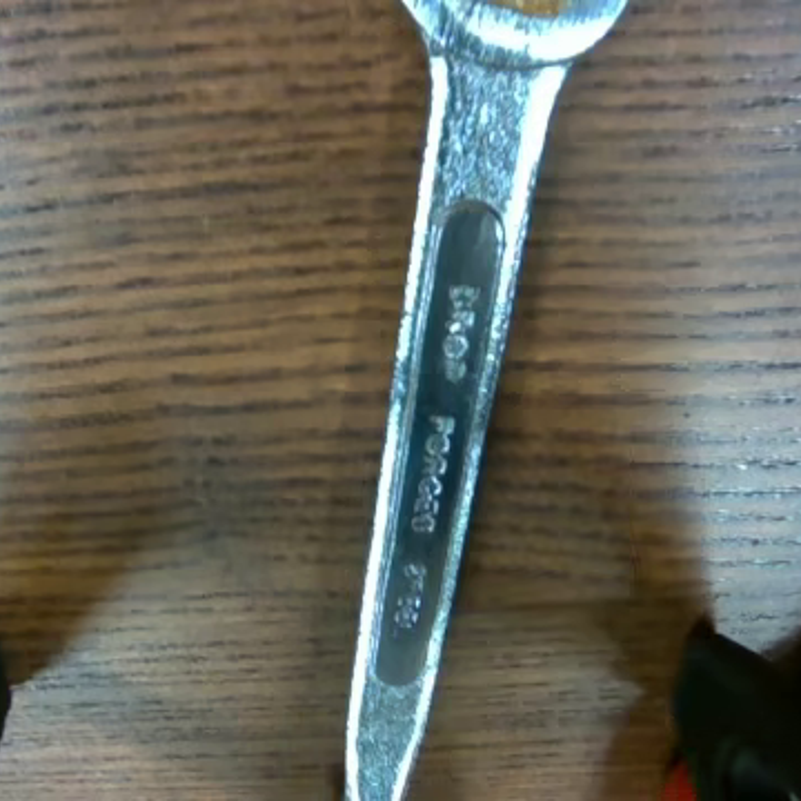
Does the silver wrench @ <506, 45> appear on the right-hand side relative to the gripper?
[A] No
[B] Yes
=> B
